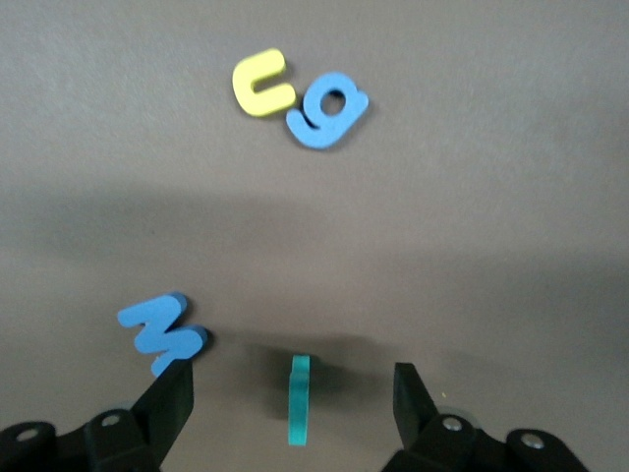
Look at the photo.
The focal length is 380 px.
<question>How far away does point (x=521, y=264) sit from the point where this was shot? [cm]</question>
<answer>17.1 cm.</answer>
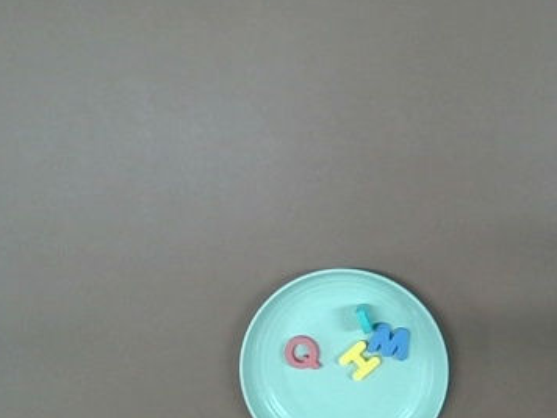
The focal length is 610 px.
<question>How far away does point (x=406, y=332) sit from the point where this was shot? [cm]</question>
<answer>57.3 cm.</answer>
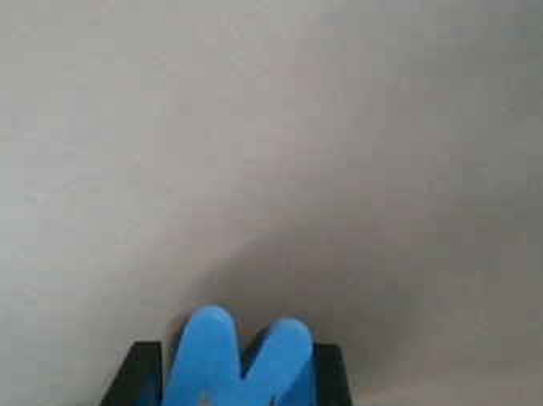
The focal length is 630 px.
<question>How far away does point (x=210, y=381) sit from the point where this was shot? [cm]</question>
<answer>14.5 cm.</answer>
